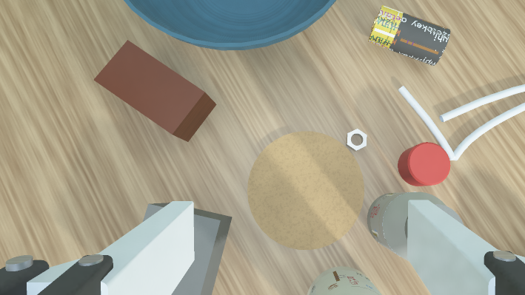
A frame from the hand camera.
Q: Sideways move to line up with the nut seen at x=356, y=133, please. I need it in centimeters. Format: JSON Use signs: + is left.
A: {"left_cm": -5}
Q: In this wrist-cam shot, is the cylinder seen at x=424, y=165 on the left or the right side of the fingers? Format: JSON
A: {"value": "right"}
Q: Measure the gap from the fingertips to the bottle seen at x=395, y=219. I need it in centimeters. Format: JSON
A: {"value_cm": 10}
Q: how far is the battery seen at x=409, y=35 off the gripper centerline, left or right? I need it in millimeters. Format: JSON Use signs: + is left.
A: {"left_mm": -88}
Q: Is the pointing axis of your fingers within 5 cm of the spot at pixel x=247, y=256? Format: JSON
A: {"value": false}
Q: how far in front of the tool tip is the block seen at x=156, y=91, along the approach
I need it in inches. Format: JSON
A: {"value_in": 6}
